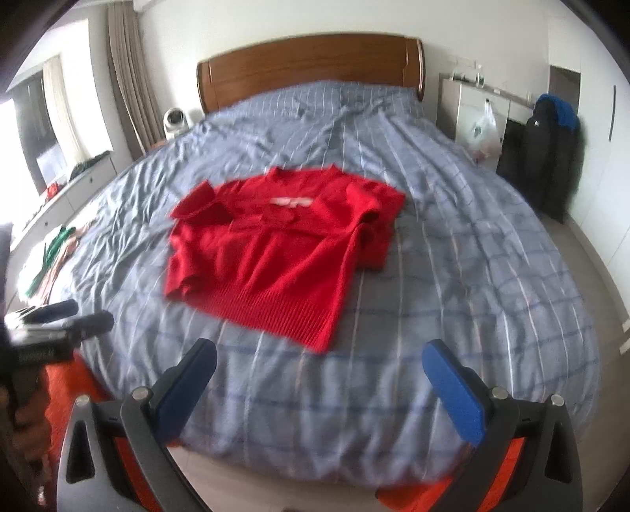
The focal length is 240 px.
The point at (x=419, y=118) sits 100.9 cm from the camera.
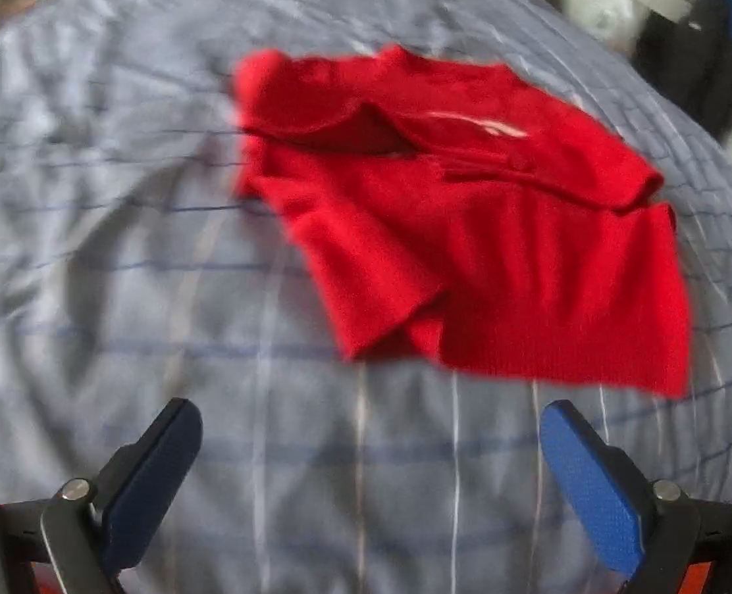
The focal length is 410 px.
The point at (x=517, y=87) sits 40.8 cm from the camera.
